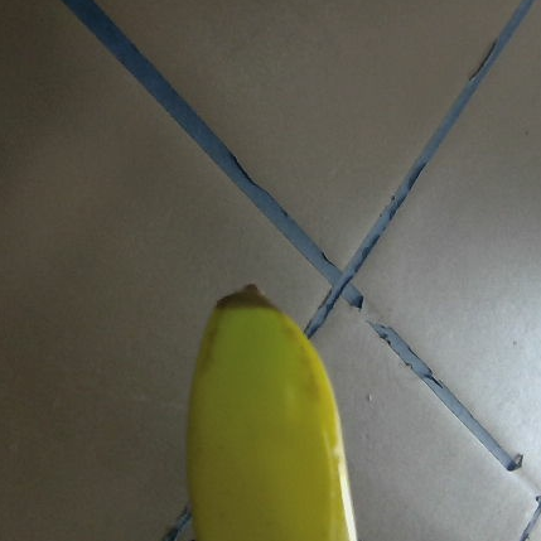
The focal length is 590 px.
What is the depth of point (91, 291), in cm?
26.2
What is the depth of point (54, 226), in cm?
24.9
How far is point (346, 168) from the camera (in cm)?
32.7
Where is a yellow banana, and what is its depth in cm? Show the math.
Pixel: (266, 464)
Edge pixels: (187, 436), (338, 418)
Size in the image = sqrt((338 - 187)**2 + (436 - 418)**2) = 152 px
Real size ~ 3.4 cm
Distance from the camera = focal length * real size / size in the image = 590 * 3.4 / 152 = 13.2 cm
